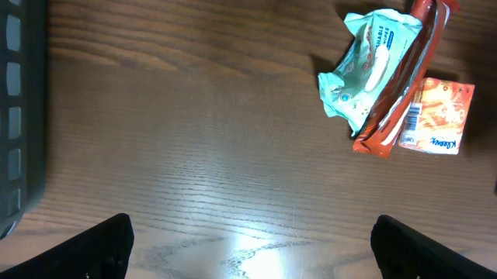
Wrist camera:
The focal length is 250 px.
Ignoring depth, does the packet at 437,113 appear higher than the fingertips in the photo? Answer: yes
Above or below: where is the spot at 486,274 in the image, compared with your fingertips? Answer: below
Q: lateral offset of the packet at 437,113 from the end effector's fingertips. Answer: right by 18.8 cm
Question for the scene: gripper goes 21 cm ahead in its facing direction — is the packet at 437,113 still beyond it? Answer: no
